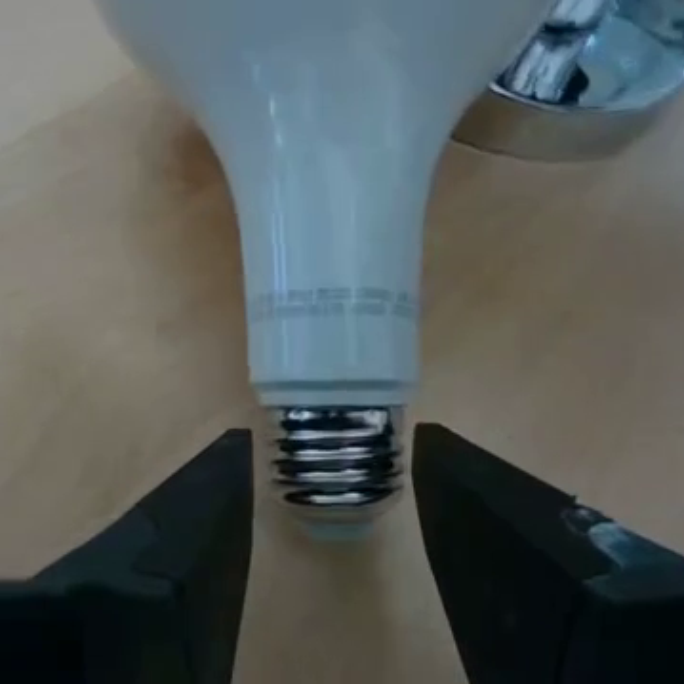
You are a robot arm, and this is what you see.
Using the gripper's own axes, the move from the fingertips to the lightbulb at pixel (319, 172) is 0.003 meters to the left, 0.048 meters up and 0.009 meters forward.
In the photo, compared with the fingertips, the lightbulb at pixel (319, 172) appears higher.
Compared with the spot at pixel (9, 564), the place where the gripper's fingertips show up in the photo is higher.
